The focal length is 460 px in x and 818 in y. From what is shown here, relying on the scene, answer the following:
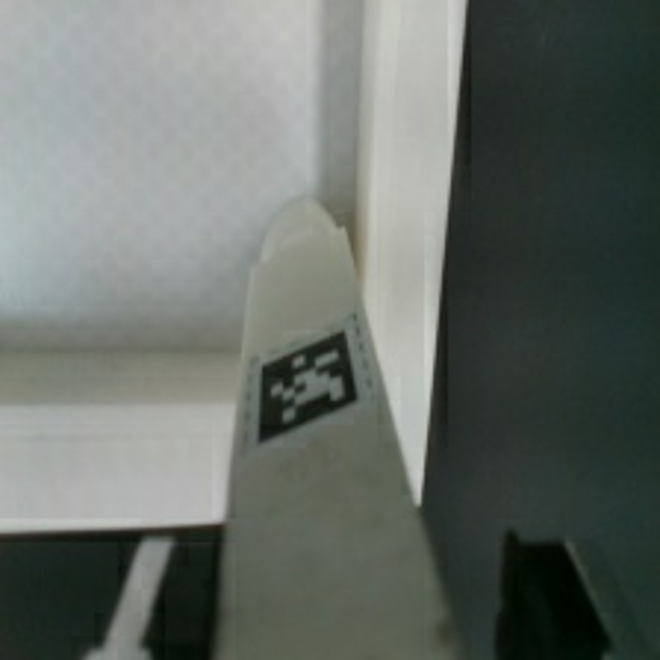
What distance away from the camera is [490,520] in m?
0.220

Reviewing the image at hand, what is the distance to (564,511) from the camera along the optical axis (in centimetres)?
22.5

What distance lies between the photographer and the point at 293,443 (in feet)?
0.277

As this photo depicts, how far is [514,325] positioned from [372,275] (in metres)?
0.077

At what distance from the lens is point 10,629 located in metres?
0.199

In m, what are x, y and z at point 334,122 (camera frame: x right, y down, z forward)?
(0.000, -0.042, 0.171)

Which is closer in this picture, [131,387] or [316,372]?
[316,372]

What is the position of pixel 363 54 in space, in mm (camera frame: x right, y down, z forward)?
(10, -54, 166)

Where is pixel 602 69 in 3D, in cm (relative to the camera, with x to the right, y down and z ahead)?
(10.4, -5.6, 18.2)

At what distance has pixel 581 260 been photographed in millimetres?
198

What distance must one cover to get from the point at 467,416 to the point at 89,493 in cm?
15.0

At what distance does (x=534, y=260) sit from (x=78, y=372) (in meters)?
0.180

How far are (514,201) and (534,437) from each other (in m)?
0.066

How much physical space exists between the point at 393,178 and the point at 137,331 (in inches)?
4.00

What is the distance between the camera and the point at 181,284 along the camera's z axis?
0.576 feet

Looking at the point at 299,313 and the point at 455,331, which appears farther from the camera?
the point at 455,331

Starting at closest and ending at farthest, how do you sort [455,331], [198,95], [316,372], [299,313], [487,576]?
[316,372] → [299,313] → [198,95] → [455,331] → [487,576]

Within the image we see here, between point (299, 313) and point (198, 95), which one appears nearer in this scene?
point (299, 313)

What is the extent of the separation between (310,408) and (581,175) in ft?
0.493

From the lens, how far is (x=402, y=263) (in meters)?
0.159

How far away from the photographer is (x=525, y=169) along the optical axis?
0.186m

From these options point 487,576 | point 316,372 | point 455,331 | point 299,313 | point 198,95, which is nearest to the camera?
point 316,372

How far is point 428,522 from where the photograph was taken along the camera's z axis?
21.6 cm
